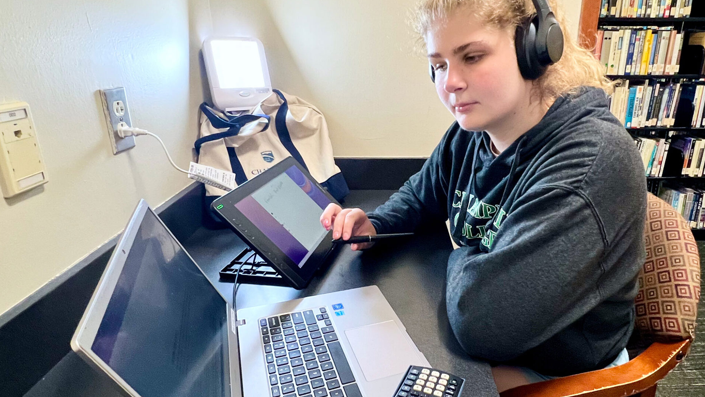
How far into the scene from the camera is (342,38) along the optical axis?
1.33 metres

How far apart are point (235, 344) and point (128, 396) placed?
0.96 feet

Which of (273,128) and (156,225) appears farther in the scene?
(273,128)

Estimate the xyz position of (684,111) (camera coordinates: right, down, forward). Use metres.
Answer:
(1.83, -0.48, 2.37)

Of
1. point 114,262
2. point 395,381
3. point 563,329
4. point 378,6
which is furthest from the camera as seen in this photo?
point 378,6

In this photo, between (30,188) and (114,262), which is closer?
(114,262)

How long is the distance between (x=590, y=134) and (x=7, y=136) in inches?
32.3

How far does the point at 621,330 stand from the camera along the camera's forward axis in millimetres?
741

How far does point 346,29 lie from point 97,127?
814mm

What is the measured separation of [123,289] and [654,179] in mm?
2903

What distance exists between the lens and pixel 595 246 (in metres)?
0.61

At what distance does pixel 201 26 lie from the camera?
4.09 ft

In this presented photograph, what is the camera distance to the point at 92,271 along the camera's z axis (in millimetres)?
684

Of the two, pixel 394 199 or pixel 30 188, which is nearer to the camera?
pixel 30 188

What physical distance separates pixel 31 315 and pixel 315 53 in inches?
40.6

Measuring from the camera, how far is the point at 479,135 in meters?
0.91

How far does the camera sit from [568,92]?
742mm

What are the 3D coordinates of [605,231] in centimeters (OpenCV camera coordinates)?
(37, 5, 62)

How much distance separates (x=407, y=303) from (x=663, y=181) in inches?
99.6

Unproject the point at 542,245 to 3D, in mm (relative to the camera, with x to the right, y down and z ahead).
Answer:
(271, 67, 614)

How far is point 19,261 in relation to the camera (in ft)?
1.89

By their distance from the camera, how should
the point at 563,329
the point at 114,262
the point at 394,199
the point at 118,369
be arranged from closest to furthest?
1. the point at 118,369
2. the point at 114,262
3. the point at 563,329
4. the point at 394,199

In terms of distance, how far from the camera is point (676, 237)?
777 millimetres
